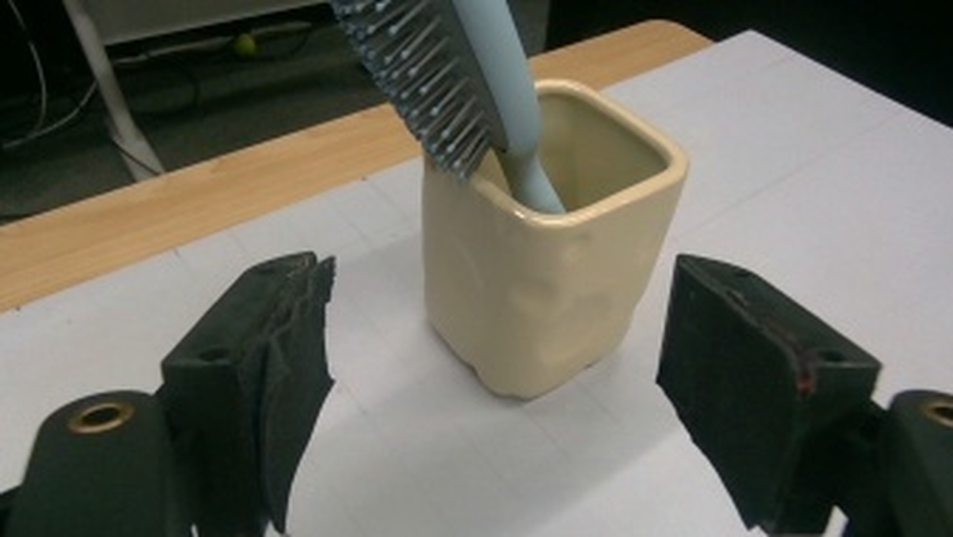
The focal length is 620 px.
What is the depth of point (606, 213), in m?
0.206
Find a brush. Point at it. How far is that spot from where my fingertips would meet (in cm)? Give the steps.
Where the fingertips would meet: pixel (491, 313), depth ≈ 10.8 cm
Brush: pixel (439, 52), depth ≈ 17.4 cm
Forward = object depth − fingertip depth = 17.4 − 10.8 = 6.6 cm
Right of the fingertips ≈ -1.2 cm
Down from the fingertips ≈ -7.7 cm
Straight-line distance = √(forward² + right² + down²) = √(6.6² + (-1.2)² + (-7.7)²) = 10.2 cm
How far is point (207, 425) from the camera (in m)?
0.077
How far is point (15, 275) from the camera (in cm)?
34.5
